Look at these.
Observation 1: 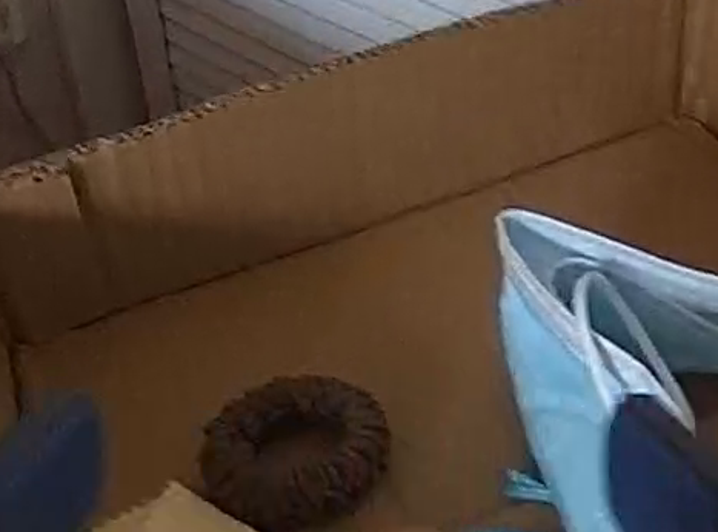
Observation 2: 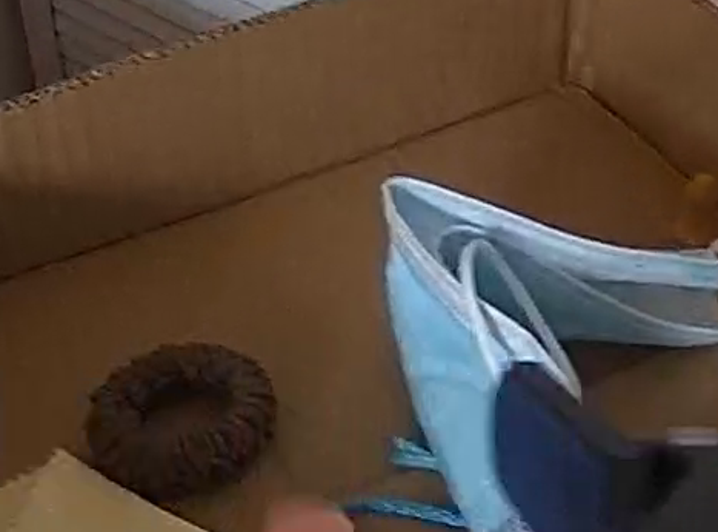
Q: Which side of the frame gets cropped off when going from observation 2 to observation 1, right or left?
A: Right.
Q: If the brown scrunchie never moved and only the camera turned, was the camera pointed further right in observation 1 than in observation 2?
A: No.
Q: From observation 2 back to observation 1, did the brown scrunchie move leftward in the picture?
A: No.
